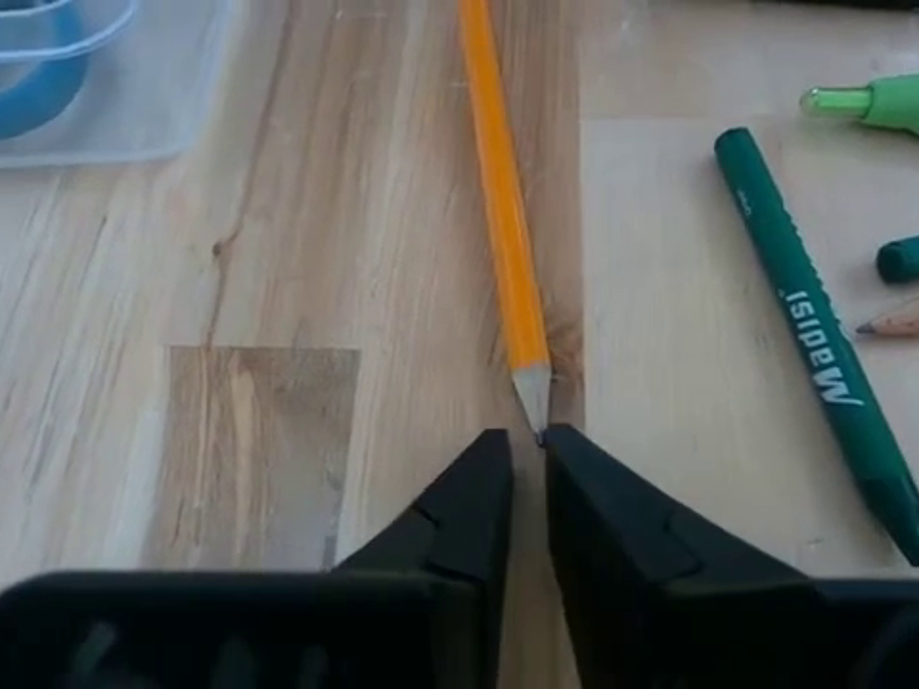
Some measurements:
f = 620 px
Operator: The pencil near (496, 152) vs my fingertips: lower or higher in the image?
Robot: higher
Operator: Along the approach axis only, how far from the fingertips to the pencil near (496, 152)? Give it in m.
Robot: 0.04 m
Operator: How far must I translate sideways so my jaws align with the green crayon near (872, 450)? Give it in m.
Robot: right 0.06 m
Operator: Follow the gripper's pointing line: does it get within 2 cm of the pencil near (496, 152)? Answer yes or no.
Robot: no
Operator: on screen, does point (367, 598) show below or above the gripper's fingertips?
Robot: below
